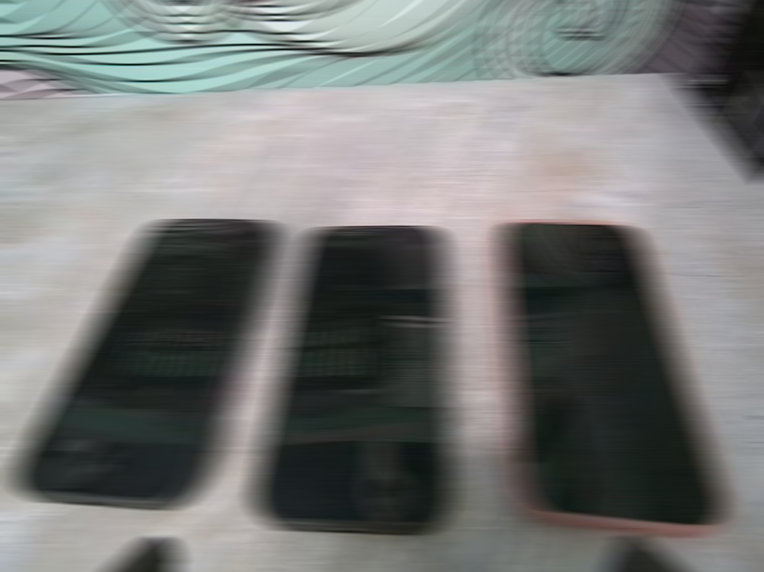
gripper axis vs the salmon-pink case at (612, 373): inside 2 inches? No.
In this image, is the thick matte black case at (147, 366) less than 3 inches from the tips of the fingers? No.
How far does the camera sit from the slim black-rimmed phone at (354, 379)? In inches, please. 7.8 inches.
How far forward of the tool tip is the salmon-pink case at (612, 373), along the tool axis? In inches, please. 3.8 inches.
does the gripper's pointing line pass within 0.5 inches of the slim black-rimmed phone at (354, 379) No.
